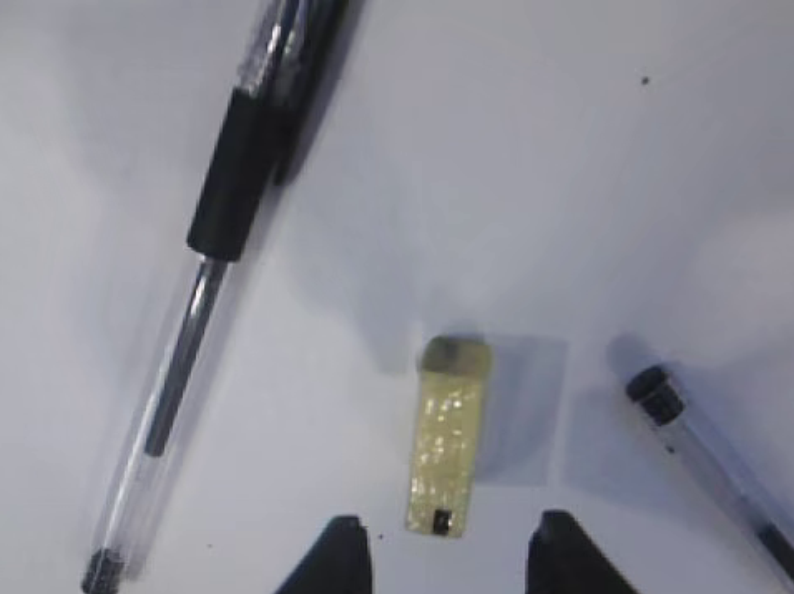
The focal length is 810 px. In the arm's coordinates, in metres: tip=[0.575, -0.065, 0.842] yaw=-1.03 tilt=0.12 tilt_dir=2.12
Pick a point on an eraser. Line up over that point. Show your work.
Eraser: at (450, 437)
Spot straight below the gripper: (458, 450)
Offset right in the image ≈ -0.001 m
Offset up in the image ≈ 0.003 m
Image right, in the arm's axes = (cos(yaw), sin(yaw)) = (cos(-1.03), sin(-1.03)) = (0.515, -0.857)
Image up, in the arm's axes = (-sin(yaw), cos(yaw)) = (0.857, 0.515)
Move = offset right × image right + offset up × image up = -0.001 × (0.515, -0.857) + 0.003 × (0.857, 0.515) = (0.002, 0.002) m
Goal = tip + move = (0.575, -0.065) + (0.002, 0.002) = (0.577, -0.063) m
Distance to move = √(0.002² + 0.002²) = 0.003 m
Lined up to begin with (within 0.02 m)? 0.003 < 0.02, so yes
